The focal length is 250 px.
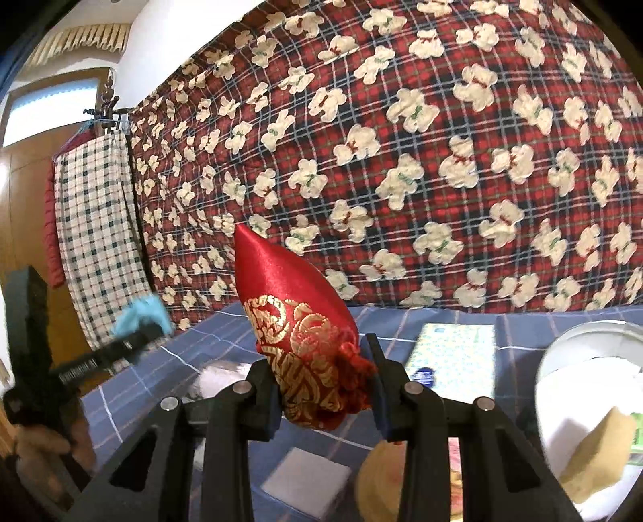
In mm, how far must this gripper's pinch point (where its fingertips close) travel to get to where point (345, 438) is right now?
150

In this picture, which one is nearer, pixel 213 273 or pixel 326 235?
pixel 326 235

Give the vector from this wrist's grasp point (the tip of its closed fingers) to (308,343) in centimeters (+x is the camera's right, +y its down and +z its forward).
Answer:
(-0.7, -1.4, -4.7)

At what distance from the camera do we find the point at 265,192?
0.45 metres

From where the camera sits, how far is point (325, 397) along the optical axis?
79 millimetres

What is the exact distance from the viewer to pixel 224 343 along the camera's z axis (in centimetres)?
43.7

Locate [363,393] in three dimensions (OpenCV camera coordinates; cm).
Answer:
(1.5, 4.6, 8.8)

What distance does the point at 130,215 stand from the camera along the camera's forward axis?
730 mm

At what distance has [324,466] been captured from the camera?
157 millimetres

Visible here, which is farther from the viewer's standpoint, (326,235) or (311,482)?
(326,235)

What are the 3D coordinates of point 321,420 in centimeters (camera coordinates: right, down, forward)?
(-0.1, 5.4, 8.2)

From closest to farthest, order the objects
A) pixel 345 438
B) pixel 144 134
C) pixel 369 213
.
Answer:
1. pixel 345 438
2. pixel 369 213
3. pixel 144 134

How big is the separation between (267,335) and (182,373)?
381 millimetres

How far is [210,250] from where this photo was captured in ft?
2.17

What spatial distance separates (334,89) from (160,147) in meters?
0.61

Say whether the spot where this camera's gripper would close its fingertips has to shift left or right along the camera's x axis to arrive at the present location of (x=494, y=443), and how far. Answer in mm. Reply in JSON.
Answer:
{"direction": "right", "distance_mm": 44}

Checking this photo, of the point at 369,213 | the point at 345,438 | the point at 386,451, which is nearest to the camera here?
the point at 386,451

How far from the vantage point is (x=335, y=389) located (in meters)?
0.08

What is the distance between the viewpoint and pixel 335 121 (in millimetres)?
337

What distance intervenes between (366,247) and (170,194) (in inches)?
24.07

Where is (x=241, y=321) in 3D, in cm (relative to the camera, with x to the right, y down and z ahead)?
(-18.4, 9.9, 52.0)

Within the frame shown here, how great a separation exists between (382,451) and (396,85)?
43.3cm

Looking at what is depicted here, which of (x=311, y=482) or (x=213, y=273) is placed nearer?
(x=311, y=482)

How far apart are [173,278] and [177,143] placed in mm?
485

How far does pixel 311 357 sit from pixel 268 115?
0.47 m

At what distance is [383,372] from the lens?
82mm

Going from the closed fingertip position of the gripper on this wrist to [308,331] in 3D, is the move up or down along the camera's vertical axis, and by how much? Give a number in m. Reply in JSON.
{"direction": "up", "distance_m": 0.018}
